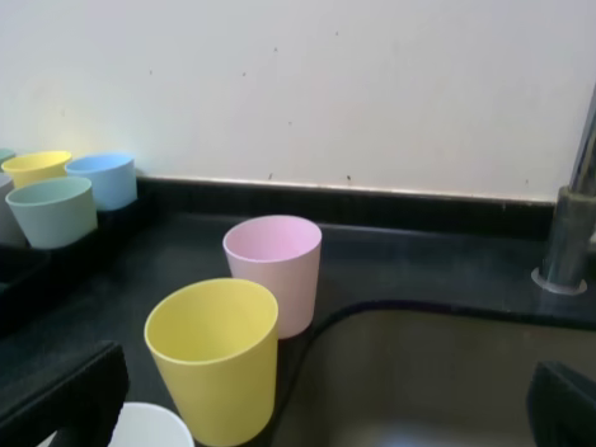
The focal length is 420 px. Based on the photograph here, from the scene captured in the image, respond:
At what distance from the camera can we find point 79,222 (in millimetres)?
437

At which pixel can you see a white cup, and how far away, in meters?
(151, 431), 0.266 meters

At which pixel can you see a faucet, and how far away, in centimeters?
(595, 146), 31.5 centimeters

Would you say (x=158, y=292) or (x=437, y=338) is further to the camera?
(x=158, y=292)

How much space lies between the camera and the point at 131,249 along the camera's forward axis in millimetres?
492

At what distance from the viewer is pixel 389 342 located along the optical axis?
0.328m

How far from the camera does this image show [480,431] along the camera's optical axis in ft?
0.830

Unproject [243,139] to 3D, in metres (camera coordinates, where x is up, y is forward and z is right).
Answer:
(0.107, 0.535, -0.068)

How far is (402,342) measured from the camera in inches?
12.86

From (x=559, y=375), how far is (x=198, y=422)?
0.706 ft

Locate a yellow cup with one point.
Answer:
[215,353]

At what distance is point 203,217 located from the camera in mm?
557

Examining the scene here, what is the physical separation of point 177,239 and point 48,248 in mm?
130

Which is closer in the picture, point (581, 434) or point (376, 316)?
point (581, 434)

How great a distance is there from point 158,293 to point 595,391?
0.388 meters

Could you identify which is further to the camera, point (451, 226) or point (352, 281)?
point (451, 226)

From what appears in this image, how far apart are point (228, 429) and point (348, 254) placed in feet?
0.793

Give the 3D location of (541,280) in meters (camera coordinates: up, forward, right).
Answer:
(-0.054, 0.381, 0.234)

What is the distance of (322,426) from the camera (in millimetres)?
268

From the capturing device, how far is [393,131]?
1.570ft

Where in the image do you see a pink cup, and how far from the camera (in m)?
(275, 269), 0.304 m
